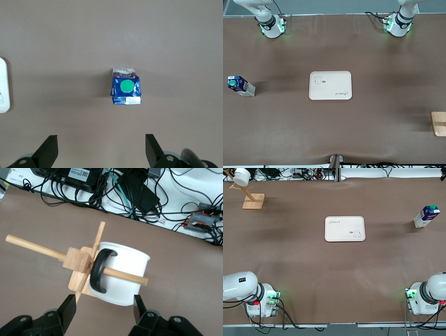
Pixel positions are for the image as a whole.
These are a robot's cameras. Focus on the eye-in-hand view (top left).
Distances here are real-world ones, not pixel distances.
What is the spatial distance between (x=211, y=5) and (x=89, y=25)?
44.8 centimetres

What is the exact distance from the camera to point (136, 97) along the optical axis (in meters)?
0.39

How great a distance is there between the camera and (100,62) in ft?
1.85

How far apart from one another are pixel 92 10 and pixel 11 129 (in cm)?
57.3

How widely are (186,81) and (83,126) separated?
0.45m

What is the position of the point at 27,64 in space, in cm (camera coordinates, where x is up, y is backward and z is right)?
(7.5, -56.1, -31.9)

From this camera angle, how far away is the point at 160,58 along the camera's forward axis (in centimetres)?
56.5

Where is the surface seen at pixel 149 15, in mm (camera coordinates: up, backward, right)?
(249, -535, 137)

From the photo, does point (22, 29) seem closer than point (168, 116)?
Yes

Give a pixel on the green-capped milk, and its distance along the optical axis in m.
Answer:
[126,90], 0.385 m

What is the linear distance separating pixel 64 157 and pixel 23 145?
17.8cm

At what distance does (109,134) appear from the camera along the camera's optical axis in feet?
2.04

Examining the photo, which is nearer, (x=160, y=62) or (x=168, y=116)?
(x=160, y=62)

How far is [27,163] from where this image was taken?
10.2cm

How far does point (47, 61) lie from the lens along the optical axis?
0.56 metres

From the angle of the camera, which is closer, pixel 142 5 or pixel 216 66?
pixel 142 5

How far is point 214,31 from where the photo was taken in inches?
21.63

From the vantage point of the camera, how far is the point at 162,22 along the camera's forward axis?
541mm
